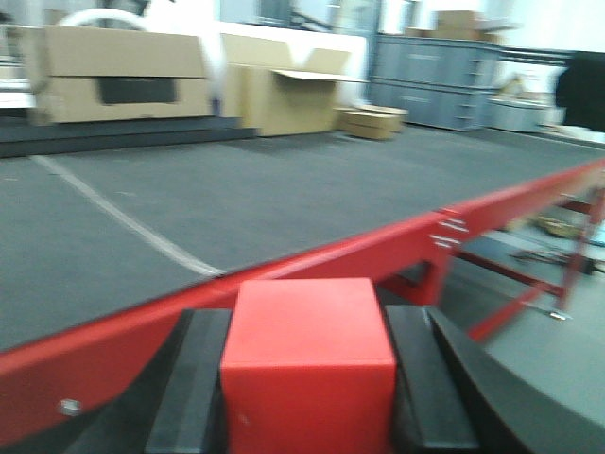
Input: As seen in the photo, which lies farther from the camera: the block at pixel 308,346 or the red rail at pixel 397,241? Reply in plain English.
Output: Between the block at pixel 308,346 and the red rail at pixel 397,241, the one lying at greater depth is the red rail.
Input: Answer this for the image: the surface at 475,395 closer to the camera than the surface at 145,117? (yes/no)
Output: Yes
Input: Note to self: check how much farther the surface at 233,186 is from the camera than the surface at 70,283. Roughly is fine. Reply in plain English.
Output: Subtracting the depth of the surface at 70,283 from that of the surface at 233,186 gives 19 in.
